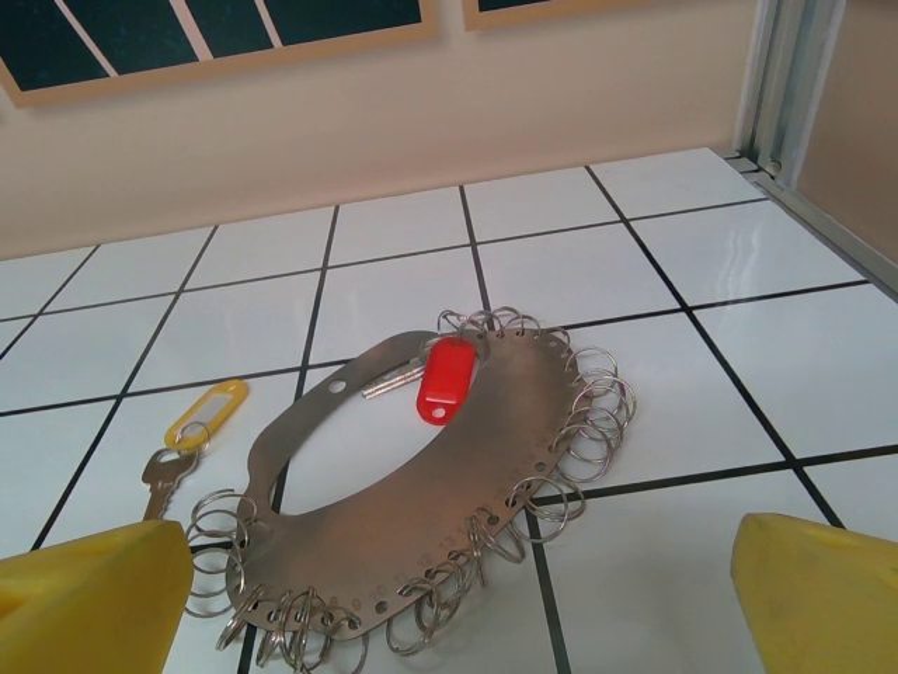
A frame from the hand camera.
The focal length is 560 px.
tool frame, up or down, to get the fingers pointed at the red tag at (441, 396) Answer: down
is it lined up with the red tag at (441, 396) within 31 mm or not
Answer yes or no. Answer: no
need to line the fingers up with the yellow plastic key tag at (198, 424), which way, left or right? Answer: left
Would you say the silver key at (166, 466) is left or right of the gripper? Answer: left
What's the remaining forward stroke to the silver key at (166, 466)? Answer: 128 mm
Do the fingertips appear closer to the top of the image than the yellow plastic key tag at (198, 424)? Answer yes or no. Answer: no
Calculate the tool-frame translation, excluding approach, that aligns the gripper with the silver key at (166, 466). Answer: left: 129 mm; down: 88 mm
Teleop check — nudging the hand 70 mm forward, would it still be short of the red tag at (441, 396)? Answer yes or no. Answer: yes
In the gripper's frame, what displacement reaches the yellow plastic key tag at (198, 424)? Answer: left: 122 mm; down: 80 mm; forward: 150 mm
